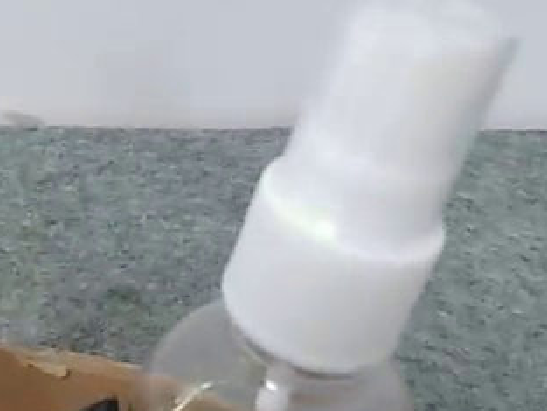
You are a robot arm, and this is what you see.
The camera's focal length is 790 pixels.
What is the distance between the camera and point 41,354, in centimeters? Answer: About 17.2 centimeters
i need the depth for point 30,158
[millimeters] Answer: About 314 millimeters
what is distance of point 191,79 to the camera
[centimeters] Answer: About 33.4 centimeters
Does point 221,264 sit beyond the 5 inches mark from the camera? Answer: Yes
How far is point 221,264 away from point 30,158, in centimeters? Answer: About 9.8 centimeters
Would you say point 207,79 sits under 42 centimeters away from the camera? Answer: Yes
